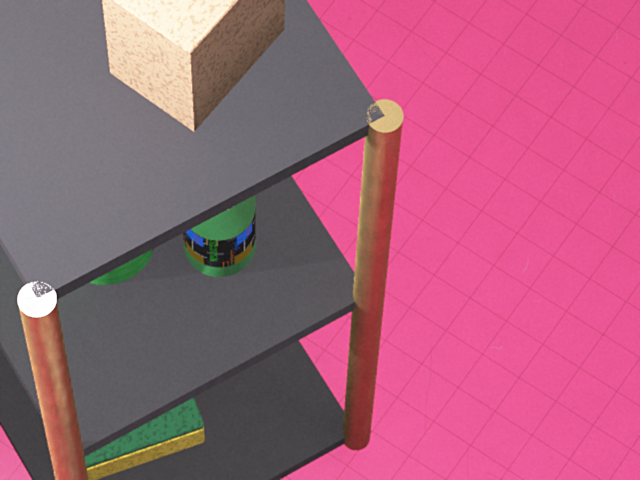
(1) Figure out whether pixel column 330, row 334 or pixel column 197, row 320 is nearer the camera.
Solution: pixel column 197, row 320
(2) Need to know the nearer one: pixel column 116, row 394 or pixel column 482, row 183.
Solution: pixel column 116, row 394
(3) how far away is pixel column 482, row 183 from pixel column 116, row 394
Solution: approximately 0.45 m
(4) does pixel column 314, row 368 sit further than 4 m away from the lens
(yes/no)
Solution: no
